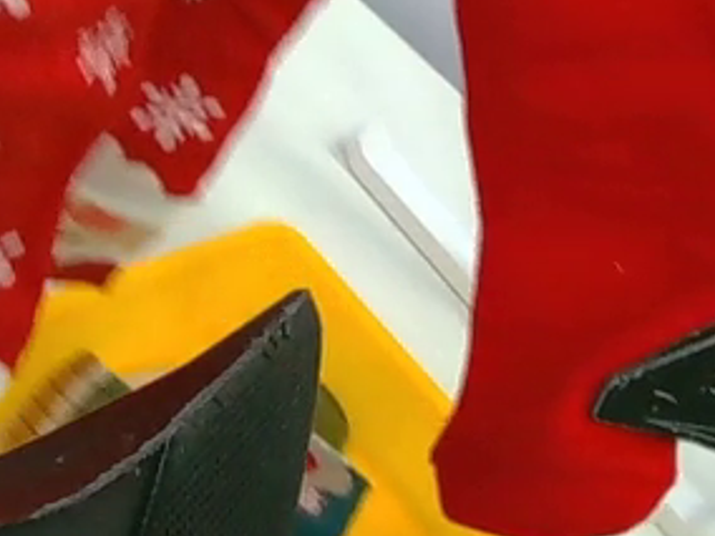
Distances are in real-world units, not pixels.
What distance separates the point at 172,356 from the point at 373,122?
11.80 inches

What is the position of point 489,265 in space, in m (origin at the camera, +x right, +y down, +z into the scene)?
(0.035, -0.001, 0.257)

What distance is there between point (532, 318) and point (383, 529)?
312 millimetres

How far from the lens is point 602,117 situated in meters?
0.232

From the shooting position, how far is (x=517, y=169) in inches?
9.67

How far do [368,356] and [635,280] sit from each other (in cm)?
31.4

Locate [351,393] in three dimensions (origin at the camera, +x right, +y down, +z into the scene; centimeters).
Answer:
(-0.2, 6.9, 56.2)

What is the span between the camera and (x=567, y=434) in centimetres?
24.7

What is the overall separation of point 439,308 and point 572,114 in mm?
442

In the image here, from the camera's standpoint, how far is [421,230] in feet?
2.297

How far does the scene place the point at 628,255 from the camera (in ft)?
0.799

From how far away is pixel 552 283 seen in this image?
25.0 cm

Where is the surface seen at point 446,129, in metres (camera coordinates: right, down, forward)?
(0.076, -0.117, 0.825)

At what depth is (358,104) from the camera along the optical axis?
798 millimetres

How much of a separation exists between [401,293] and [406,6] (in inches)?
15.05

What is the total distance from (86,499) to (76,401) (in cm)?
36.0

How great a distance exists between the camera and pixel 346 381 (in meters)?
0.561

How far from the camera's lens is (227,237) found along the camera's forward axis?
0.543 m
